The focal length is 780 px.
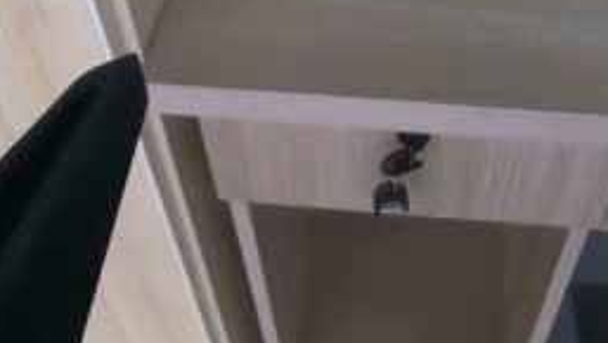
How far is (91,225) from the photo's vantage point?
0.363ft

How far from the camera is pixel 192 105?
1.638 ft

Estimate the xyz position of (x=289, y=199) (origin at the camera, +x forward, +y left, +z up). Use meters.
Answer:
(0.579, 0.010, -0.021)

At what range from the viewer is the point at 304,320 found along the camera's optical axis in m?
0.971

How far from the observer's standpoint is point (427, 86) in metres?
0.473

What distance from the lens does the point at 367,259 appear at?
101.7cm

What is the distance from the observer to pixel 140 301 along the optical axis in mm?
734

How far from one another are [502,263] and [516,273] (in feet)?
0.262

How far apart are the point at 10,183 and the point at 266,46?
0.407m

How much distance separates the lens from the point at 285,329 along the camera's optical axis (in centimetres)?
82.2

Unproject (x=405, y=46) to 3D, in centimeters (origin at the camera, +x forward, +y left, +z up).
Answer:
(49.5, -6.5, 7.9)

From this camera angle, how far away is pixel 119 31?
1.552 feet

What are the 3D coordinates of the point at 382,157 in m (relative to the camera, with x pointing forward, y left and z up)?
(0.516, -0.051, 0.009)

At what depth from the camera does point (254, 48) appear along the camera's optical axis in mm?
499

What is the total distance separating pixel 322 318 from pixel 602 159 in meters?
0.557

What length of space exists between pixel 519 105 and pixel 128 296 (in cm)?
42.0

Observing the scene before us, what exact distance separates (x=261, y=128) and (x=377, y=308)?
1.708 feet
